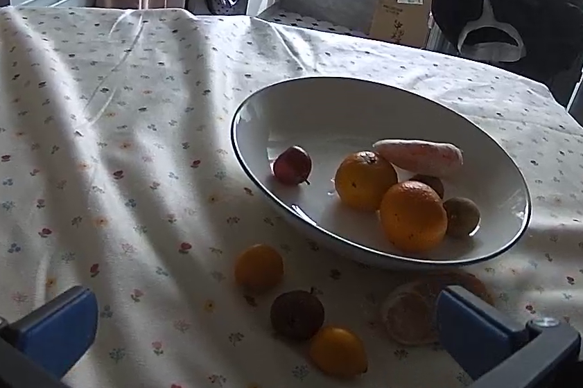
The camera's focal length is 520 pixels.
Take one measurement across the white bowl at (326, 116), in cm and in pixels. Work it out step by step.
Actual size ≈ 19.9 cm
Edges: (234, 116), (523, 233)
Size in the image = √((523 − 234)² + (233 − 116)²) = 312 px
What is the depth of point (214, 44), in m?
0.490
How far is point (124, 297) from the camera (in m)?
0.242
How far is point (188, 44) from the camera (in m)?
0.499
